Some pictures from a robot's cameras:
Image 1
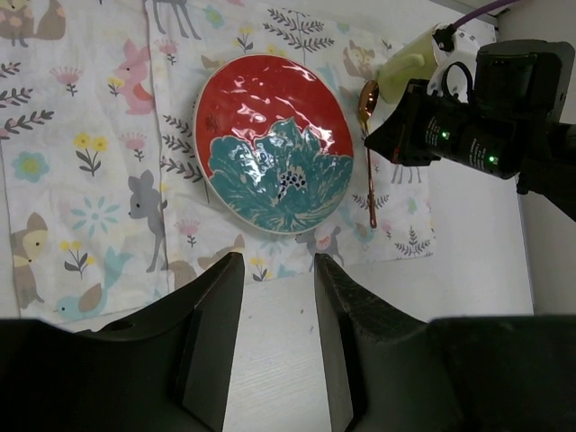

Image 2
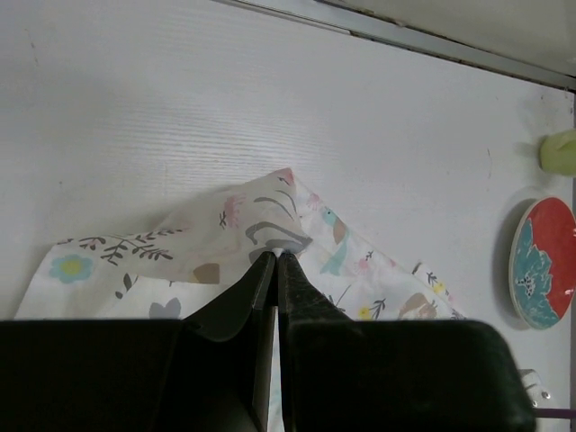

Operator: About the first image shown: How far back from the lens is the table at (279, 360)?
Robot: Looks like 416 millimetres.
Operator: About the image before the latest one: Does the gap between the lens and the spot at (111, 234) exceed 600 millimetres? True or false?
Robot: false
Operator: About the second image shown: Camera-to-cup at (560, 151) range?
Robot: About 547 millimetres from the camera.
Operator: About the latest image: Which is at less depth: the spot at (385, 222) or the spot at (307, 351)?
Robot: The spot at (307, 351), it seems.
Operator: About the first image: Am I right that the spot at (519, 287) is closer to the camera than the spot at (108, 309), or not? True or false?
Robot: false
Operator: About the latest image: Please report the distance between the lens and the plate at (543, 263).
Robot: 578 millimetres, roughly.
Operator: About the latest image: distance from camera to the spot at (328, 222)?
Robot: I'd estimate 367 millimetres.
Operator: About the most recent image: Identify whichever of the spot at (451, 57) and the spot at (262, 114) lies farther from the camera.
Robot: That's the spot at (451, 57).
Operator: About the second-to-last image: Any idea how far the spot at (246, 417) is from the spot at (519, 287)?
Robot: Close to 615 millimetres.
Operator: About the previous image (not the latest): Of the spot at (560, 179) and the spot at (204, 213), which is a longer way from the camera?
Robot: The spot at (204, 213) is more distant.
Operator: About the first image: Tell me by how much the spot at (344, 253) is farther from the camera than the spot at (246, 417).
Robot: 89 millimetres behind.
